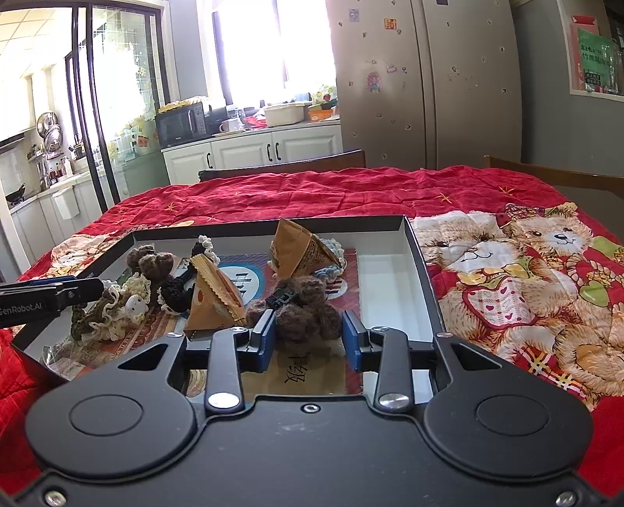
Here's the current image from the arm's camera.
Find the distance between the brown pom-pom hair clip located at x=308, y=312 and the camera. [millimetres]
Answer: 137 mm
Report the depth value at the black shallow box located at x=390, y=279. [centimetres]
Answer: 22.8 cm
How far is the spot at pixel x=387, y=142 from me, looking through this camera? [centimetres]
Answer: 125.0 cm
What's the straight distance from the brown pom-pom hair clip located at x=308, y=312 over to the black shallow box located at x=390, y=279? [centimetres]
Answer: 11.2 cm
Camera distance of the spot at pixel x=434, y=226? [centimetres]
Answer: 30.7 cm
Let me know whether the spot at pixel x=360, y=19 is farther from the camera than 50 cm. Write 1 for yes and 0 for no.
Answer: 1
